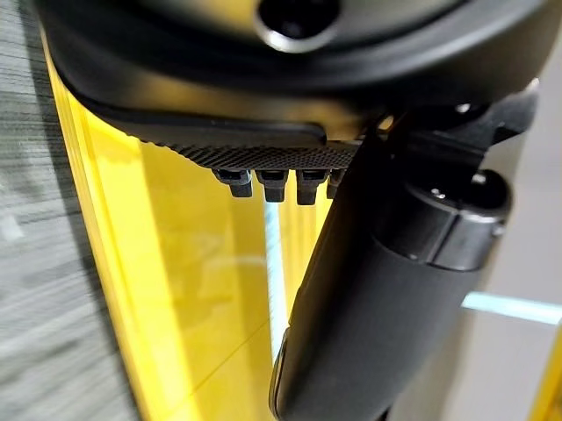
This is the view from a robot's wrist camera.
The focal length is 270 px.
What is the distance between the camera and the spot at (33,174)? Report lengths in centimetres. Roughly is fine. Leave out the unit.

50

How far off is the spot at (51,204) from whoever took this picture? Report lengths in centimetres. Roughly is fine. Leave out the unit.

53

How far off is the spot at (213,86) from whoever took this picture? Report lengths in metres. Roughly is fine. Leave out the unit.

0.05

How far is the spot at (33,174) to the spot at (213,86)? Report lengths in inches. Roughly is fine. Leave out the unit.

26

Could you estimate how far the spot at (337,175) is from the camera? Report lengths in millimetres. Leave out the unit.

145

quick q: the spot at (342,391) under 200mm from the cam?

Yes

